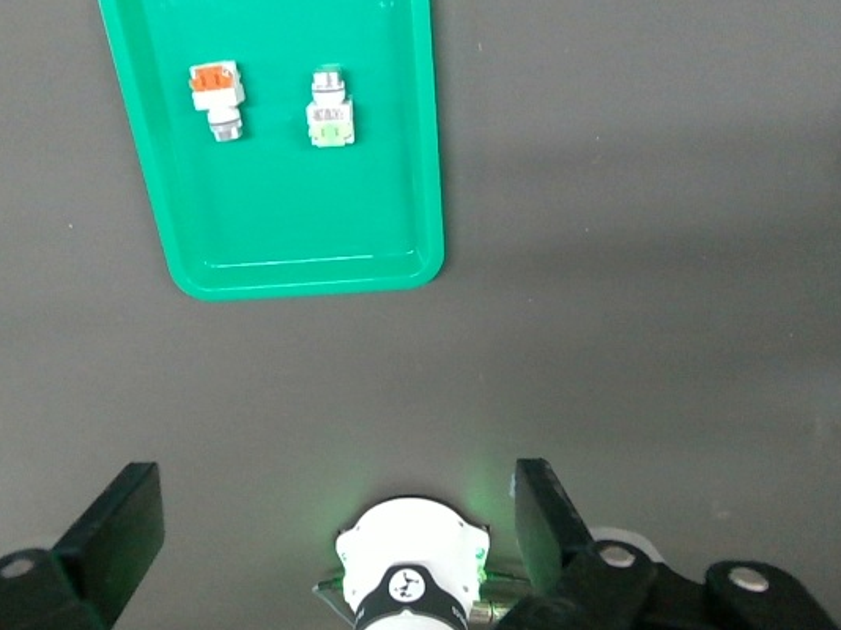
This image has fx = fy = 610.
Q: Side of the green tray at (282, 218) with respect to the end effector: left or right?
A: Left.
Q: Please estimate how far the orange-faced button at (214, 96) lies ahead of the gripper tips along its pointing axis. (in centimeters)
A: 36.8 centimeters.
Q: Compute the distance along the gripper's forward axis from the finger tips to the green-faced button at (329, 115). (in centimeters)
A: 36.9 centimeters.
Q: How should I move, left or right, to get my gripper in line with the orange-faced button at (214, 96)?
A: Left.
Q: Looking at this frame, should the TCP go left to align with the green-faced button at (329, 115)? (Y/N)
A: Y.
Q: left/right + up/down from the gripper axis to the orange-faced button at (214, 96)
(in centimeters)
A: Left by 13.0 centimeters; up by 17.8 centimeters.
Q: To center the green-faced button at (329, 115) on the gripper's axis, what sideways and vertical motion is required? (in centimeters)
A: Left by 3.2 centimeters; up by 16.2 centimeters.
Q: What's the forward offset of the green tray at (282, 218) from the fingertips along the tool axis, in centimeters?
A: 43.2 centimeters.
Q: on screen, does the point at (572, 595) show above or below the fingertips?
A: Below.
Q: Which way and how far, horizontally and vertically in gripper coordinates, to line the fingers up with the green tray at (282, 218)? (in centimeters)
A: Left by 8.4 centimeters; up by 7.6 centimeters.
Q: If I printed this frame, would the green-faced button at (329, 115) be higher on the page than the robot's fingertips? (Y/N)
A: Y.
